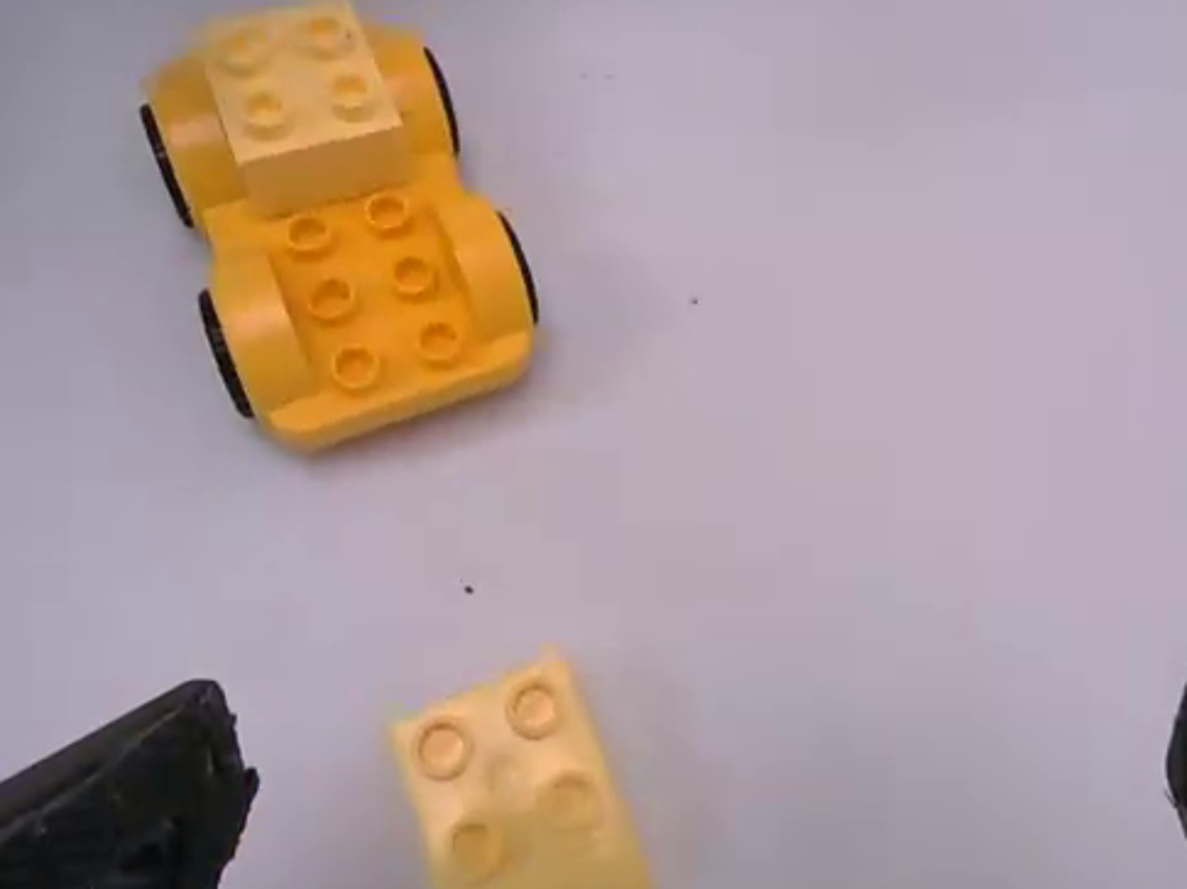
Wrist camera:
Q: Not the length, the width: how wide is the pale-yellow studded block seen at (314, 128)?
A: 3.1 centimetres
Q: Estimate how far from the lens the pale-yellow studded block seen at (314, 128) is.
(A) 34.2 centimetres (B) 18.2 centimetres
A: B
Q: Distance of the yellow plastic block seen at (527, 821) from the lens?
(A) 23.4 centimetres (B) 15.3 centimetres
A: B
